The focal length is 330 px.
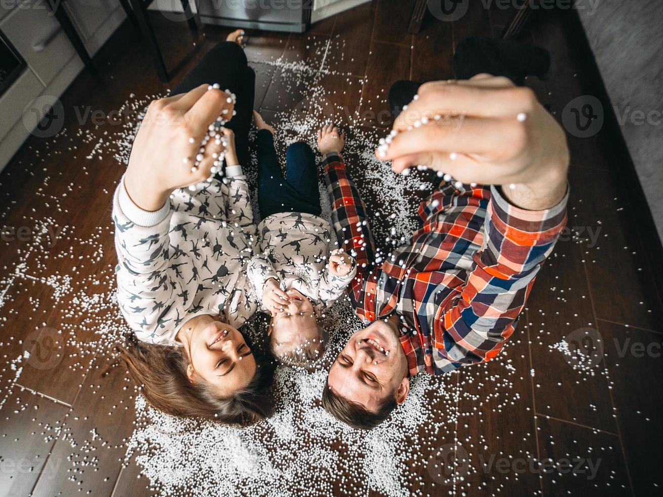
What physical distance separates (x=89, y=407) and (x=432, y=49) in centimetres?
230

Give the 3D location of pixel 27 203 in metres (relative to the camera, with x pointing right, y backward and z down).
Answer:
(-1.34, -1.46, -0.20)

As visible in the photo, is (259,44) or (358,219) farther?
(259,44)

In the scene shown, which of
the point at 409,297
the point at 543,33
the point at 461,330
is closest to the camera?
the point at 461,330

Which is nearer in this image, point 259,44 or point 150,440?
point 150,440

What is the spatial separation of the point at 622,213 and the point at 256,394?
68.6 inches

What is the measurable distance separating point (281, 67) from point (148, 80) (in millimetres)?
697

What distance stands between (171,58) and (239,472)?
2.00 metres

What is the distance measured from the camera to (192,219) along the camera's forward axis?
1.12m

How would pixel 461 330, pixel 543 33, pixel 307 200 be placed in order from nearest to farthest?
pixel 461 330 < pixel 307 200 < pixel 543 33

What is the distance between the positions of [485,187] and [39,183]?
1903 millimetres

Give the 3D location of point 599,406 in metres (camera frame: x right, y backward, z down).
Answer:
(0.99, -1.25, 0.59)

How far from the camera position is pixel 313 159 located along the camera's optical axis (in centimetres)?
147

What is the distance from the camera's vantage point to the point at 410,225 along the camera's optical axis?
1.49 metres

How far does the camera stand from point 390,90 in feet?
5.19

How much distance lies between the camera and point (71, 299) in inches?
52.5

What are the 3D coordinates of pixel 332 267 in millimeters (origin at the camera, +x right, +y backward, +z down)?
(2, -1092, 62)

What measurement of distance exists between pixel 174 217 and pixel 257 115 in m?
0.73

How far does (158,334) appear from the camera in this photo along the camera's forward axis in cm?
100

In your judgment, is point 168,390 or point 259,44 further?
point 259,44

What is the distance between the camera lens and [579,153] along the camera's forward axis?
163 centimetres

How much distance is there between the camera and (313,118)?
65.6 inches

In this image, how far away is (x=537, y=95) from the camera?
1746 millimetres
